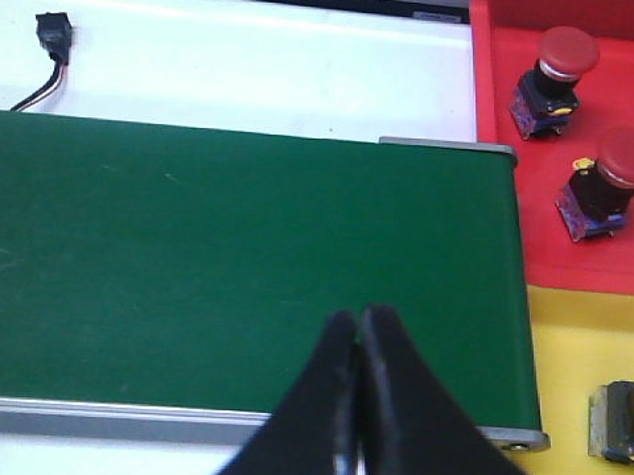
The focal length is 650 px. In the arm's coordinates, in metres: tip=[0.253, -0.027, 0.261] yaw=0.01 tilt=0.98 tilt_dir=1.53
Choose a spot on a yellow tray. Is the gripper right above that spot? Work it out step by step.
Yellow tray: at (597, 339)
Spot straight below the gripper: below the image
Gap right in the image: about 0.148 m
Gap up in the image: about 0.104 m
Image right, in the arm's axes = (cos(yaw), sin(yaw)) = (cos(0.01), sin(0.01)) = (1.000, 0.010)
Image up, in the arm's axes = (-sin(yaw), cos(yaw)) = (-0.010, 1.000)
Move = gap right * image right + gap up * image up = 0.148 * (1.000, 0.010) + 0.104 * (-0.010, 1.000) = (0.147, 0.105) m
Target = tip + move = (0.253, -0.027) + (0.147, 0.105) = (0.400, 0.078) m
Length of the move = sqrt(0.147^2 + 0.105^2) = 0.181 m
Lined up (within 0.02 m)? 0.181 >= 0.02, so no
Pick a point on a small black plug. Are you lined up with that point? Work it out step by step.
Small black plug: at (52, 25)
Spot straight below the gripper: below the image
Gap right in the image: about -0.204 m
Gap up in the image: about 0.313 m
Image right, in the arm's axes = (cos(yaw), sin(yaw)) = (cos(0.01), sin(0.01)) = (1.000, 0.010)
Image up, in the arm's axes = (-sin(yaw), cos(yaw)) = (-0.010, 1.000)
Move = gap right * image right + gap up * image up = -0.204 * (1.000, 0.010) + 0.313 * (-0.010, 1.000) = (-0.207, 0.311) m
Target = tip + move = (0.253, -0.027) + (-0.207, 0.311) = (0.046, 0.284) m
Length of the move = sqrt((-0.207)^2 + 0.311^2) = 0.374 m
Lined up (within 0.02 m)? 0.374 >= 0.02, so no
